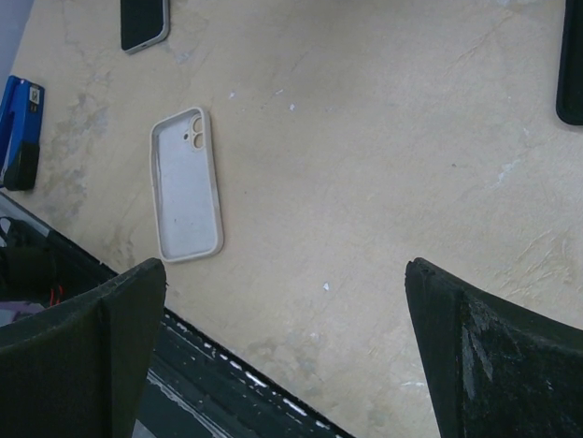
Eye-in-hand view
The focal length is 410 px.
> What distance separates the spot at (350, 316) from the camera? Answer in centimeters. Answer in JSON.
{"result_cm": 32.9}
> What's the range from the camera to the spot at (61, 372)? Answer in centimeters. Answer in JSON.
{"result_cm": 8.1}
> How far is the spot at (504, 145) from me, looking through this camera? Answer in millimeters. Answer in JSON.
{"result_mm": 292}
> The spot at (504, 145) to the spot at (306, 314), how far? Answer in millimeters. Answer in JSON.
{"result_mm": 202}
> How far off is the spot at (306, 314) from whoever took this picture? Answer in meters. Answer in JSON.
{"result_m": 0.346}
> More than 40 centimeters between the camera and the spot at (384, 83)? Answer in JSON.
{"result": false}
